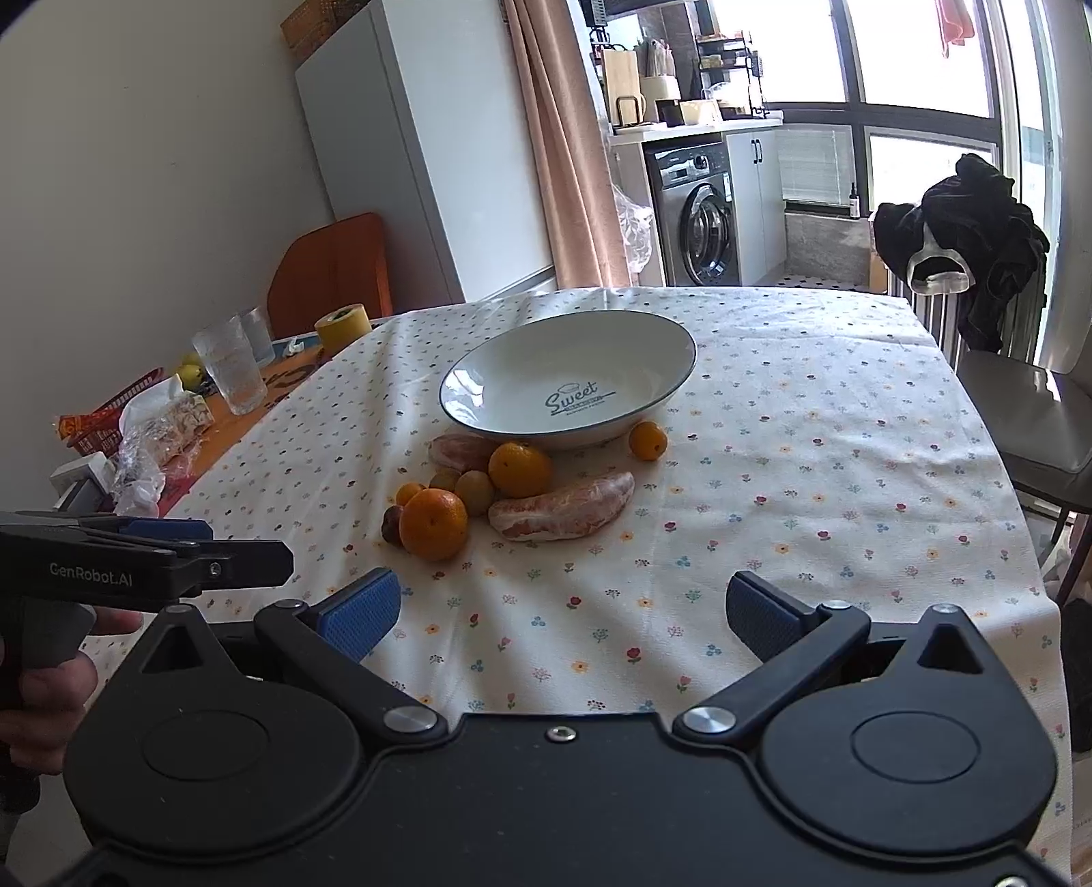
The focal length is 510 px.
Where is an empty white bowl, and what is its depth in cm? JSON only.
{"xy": [656, 340], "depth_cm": 42.2}
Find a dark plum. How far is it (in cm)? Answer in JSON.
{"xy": [391, 526], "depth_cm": 30.7}
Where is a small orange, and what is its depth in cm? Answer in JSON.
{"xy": [647, 441], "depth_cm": 32.8}
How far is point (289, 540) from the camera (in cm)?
34.4
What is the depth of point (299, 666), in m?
0.065
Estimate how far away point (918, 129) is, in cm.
167.0
